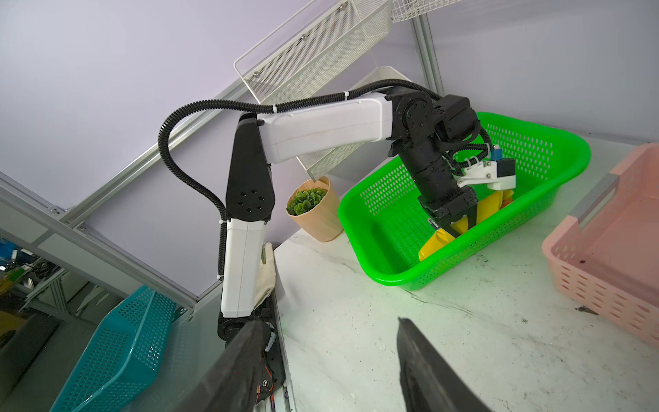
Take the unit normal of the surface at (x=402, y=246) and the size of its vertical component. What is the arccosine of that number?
1°
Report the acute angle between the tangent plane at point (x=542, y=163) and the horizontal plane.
77°
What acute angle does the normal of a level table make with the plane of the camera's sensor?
34°
